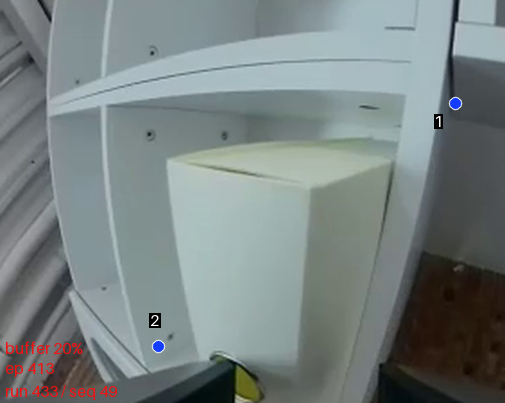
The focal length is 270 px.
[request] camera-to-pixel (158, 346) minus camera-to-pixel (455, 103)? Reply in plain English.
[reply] Along the optical axis, pixel (158, 346) is offset behind pixel (455, 103) by 23 centimetres.
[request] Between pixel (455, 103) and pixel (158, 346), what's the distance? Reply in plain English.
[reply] The straight-line distance between pixel (455, 103) and pixel (158, 346) is 50 centimetres.
